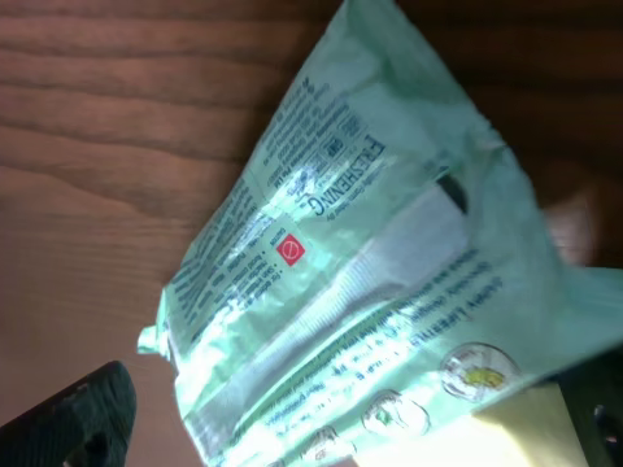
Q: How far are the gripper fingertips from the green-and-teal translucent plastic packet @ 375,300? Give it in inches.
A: That's about 1.2 in.
